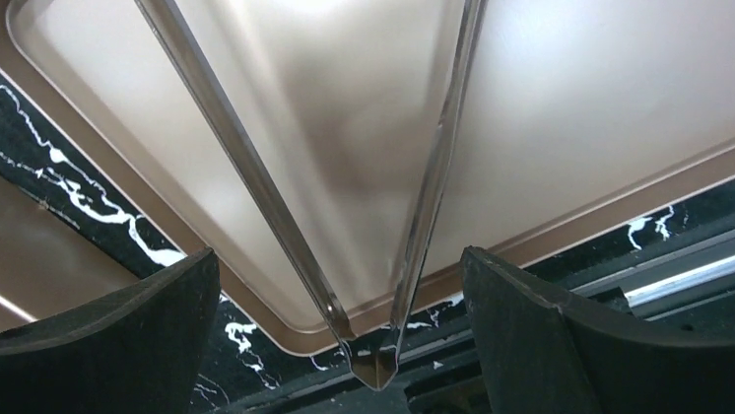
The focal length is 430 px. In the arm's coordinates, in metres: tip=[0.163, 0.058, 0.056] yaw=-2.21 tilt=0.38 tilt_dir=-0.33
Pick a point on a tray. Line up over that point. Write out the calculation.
Tray: pixel (614, 115)
Where the gripper would land: (353, 195)
Offset right in the image ≈ 0.101 m
Offset up in the image ≈ 0.039 m
Image right, in the arm's axes = (cos(yaw), sin(yaw)) = (cos(-2.21), sin(-2.21)) = (-0.597, -0.803)
Image up, in the arm's axes = (-sin(yaw), cos(yaw)) = (0.803, -0.597)
Move = offset right × image right + offset up × image up = 0.101 × (-0.597, -0.803) + 0.039 × (0.803, -0.597) = (-0.029, -0.104) m
New position = tip + move = (0.163, 0.058) + (-0.029, -0.104) = (0.134, -0.046) m
Length of the move = √((-0.029)² + (-0.104)²) = 0.108 m
Lined up already (within 0.02 m)? 0.108 ≥ 0.02, so no
